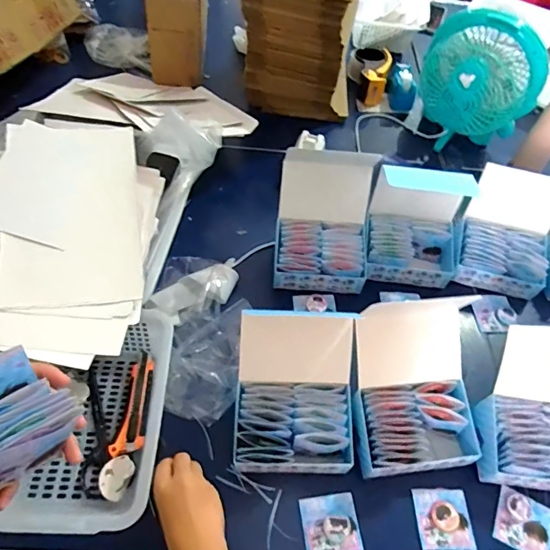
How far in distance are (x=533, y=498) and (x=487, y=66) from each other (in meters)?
0.719

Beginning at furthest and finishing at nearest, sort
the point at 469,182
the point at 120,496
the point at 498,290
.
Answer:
the point at 498,290 > the point at 469,182 > the point at 120,496

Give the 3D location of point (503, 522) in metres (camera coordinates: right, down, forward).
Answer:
(0.291, 0.315, 0.583)

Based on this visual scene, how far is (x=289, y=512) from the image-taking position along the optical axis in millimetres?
570

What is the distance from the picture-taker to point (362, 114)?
108.4 cm

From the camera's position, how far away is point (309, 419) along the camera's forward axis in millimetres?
576

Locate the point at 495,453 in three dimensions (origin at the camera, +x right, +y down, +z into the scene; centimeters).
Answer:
(28.1, 22.8, 58.4)

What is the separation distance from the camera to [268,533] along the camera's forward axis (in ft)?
1.823

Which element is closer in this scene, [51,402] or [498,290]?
[51,402]

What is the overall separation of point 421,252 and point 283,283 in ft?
0.823

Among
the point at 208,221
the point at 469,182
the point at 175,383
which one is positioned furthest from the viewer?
the point at 208,221

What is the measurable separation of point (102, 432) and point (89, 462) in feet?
0.133

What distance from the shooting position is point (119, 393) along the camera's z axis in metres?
0.635

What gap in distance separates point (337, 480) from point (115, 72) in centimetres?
98.8

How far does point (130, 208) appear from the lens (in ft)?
2.160

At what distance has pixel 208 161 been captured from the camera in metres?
0.732

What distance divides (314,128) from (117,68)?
48.4 centimetres

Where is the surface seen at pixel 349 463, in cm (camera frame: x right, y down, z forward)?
(9.3, 23.5, 57.1)

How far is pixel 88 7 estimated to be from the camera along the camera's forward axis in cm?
110.1

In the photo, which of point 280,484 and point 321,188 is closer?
point 280,484

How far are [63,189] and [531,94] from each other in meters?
0.859

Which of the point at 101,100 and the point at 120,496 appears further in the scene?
the point at 101,100

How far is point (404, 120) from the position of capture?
3.588ft
